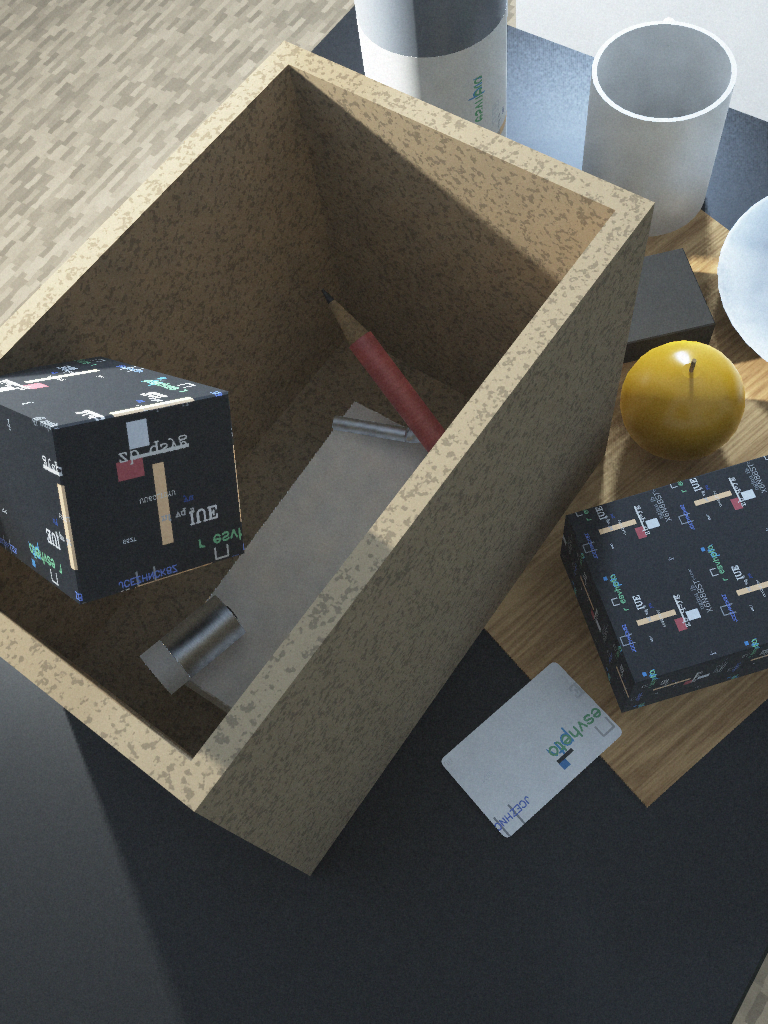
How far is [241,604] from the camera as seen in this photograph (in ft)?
1.778

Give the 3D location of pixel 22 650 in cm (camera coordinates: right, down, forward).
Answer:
(-13.0, 5.0, 35.6)

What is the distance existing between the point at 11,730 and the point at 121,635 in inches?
3.24

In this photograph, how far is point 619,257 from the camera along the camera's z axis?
16.15 inches

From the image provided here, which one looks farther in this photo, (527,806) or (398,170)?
(527,806)

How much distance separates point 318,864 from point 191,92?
175.4cm

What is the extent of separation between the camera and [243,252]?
1.700ft

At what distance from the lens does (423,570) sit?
0.405m

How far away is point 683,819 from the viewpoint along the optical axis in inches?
20.37

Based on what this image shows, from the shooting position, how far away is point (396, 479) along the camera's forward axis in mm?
565

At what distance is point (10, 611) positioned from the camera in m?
0.509

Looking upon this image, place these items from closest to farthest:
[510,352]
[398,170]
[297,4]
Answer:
[510,352], [398,170], [297,4]

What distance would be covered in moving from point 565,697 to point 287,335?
268 millimetres

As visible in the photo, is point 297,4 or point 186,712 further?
point 297,4

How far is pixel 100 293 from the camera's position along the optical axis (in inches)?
17.48

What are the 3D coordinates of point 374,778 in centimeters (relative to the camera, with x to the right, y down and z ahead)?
(-0.5, 14.3, 53.2)

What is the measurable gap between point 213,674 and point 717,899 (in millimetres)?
282
